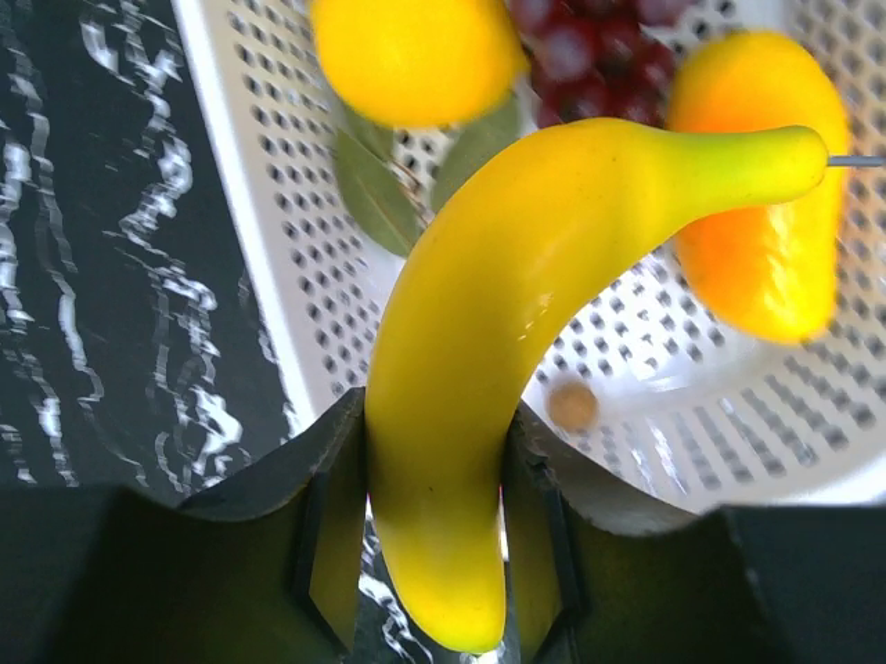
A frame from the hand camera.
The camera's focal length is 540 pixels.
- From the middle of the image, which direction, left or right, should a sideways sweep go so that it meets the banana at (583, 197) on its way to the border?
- Right.
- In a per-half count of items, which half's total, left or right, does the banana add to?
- Right.
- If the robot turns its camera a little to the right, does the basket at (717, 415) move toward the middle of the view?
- Yes.
